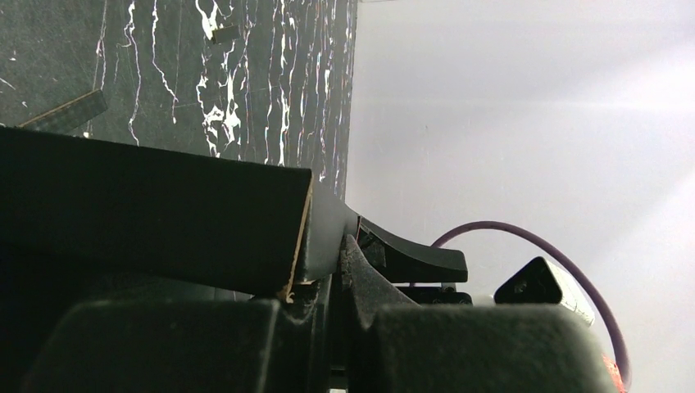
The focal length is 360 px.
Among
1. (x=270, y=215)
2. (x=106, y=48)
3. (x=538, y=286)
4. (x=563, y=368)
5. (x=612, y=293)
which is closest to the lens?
(x=563, y=368)

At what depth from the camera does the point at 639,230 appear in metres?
0.65

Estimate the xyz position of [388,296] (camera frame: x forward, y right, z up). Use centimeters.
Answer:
(8.2, 1.1, -2.2)

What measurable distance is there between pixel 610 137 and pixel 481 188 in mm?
261

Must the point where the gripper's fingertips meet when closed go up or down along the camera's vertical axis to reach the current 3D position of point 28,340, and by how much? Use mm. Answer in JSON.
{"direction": "down", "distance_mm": 21}

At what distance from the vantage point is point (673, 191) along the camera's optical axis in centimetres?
64.3

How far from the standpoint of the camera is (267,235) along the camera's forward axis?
7.8cm

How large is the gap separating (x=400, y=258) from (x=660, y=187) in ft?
2.33

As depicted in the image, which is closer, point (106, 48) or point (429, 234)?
point (106, 48)

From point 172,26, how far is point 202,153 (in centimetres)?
6.0

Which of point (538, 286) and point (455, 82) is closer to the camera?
point (538, 286)

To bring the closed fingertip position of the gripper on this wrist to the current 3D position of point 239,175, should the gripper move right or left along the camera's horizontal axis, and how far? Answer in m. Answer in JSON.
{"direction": "left", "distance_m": 0.021}

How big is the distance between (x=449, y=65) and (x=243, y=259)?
0.76 meters

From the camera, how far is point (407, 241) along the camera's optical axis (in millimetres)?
221

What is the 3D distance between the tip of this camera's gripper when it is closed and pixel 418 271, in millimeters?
80

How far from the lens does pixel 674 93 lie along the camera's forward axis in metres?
0.66

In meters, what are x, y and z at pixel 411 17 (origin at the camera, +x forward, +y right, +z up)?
(0.755, 0.152, 0.391)

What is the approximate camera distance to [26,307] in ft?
0.32

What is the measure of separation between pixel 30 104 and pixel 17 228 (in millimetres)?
37

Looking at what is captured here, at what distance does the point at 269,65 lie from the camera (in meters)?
0.27

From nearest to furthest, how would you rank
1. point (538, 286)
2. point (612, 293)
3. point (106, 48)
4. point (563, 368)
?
point (563, 368)
point (106, 48)
point (538, 286)
point (612, 293)

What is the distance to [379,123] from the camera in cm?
74.0

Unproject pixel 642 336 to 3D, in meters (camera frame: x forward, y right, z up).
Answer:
(0.627, 0.539, -0.244)

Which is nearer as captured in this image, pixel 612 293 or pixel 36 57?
pixel 36 57

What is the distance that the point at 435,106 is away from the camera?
726 mm

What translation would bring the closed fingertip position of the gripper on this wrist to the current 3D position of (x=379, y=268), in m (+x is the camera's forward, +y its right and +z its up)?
(0.061, 0.025, -0.023)

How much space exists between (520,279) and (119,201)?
0.21 meters
